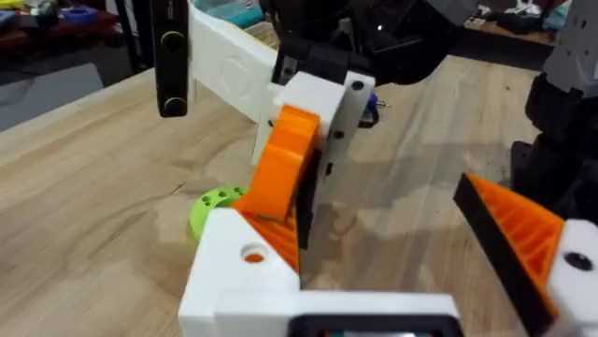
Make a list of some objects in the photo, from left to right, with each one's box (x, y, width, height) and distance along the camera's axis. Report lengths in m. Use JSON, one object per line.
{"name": "blue tape roll", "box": [62, 7, 35, 16], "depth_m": 1.399}
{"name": "green plastic ring", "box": [189, 186, 59, 56], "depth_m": 0.390}

